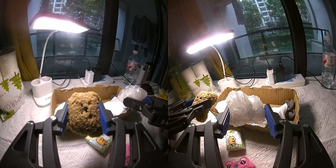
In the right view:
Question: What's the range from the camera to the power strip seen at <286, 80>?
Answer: Looking through the camera, the power strip seen at <286, 80> is about 33.7 centimeters away.

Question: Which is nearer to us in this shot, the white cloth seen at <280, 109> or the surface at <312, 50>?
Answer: Between the white cloth seen at <280, 109> and the surface at <312, 50>, the one that comes first in depth is the white cloth seen at <280, 109>.

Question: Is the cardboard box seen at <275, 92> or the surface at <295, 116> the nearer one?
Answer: The nearer to the camera, of the cardboard box seen at <275, 92> and the surface at <295, 116>, is the surface at <295, 116>.

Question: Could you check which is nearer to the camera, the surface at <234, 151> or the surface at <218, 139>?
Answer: The surface at <234, 151> and the surface at <218, 139> differ in depth, and the closer of them is the surface at <234, 151>.

